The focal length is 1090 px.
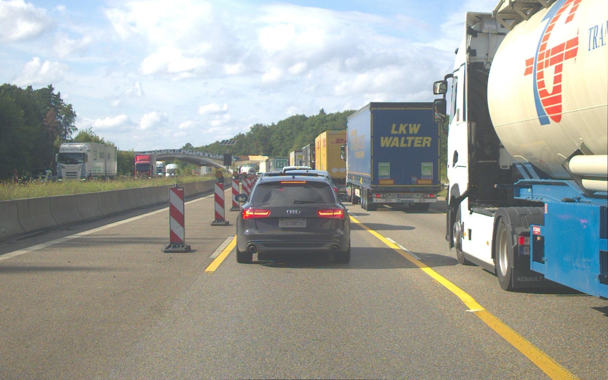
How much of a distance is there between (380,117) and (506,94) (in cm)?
2493

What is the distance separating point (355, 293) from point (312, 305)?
1245 millimetres

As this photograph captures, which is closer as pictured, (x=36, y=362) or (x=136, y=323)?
(x=36, y=362)

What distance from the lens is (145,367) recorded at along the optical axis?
27.6ft

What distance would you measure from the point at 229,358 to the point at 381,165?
30164 millimetres

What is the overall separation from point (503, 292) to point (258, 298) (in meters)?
3.15

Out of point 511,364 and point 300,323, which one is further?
point 300,323

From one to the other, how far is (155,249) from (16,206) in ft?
17.1

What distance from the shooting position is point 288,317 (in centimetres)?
1123

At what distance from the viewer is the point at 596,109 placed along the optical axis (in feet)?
32.9

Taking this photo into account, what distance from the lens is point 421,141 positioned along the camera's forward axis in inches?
1546

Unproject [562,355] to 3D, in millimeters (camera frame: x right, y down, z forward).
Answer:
(2200, 1415, 9144)

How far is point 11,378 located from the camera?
788 centimetres

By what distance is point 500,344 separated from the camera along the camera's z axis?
958cm

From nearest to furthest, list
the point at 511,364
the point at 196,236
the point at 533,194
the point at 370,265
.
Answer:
the point at 511,364 → the point at 533,194 → the point at 370,265 → the point at 196,236

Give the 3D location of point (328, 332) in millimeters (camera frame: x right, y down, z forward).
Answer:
(249, 1370, 10225)

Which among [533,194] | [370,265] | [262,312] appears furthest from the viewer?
[370,265]

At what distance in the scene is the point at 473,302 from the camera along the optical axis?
12678 millimetres

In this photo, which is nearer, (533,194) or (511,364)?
(511,364)

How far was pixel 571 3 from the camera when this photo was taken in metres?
12.0

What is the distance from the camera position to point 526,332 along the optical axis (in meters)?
10.4

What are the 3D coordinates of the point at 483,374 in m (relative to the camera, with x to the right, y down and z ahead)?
(1.38, 1.43, 8.27)

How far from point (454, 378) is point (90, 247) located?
45.7ft
